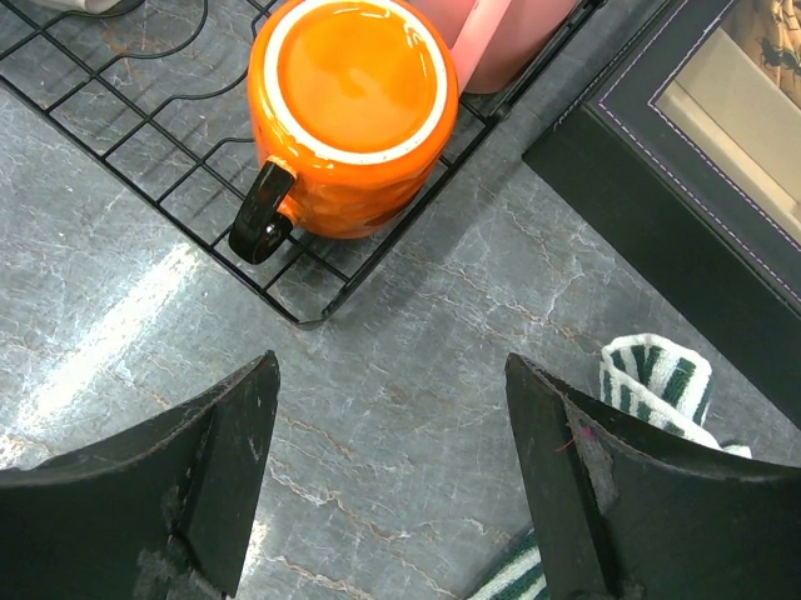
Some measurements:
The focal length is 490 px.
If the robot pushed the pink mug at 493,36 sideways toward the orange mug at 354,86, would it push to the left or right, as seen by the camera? Left
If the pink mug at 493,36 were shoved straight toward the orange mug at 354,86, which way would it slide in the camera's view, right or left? Left
